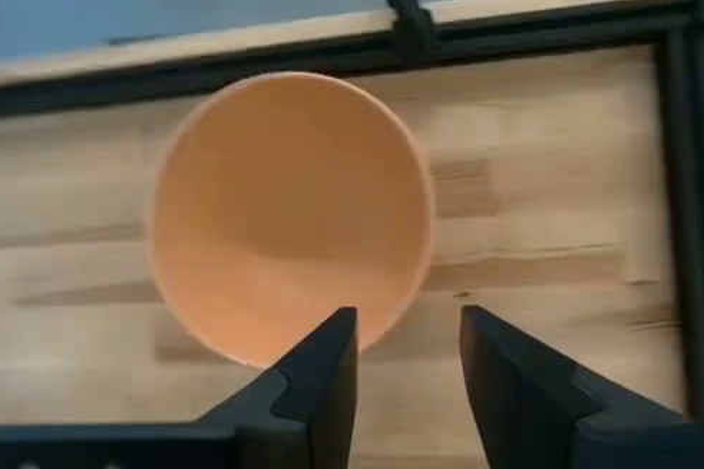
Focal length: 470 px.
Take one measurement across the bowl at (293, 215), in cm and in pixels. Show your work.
Real span ≈ 15.1 cm
Edge pixels: (149, 242), (431, 189)
Apparent span = √((431 - 149)² + (242 - 189)²) = 287 px
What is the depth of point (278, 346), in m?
0.251
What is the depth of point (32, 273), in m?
0.342
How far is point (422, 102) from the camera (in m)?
0.304
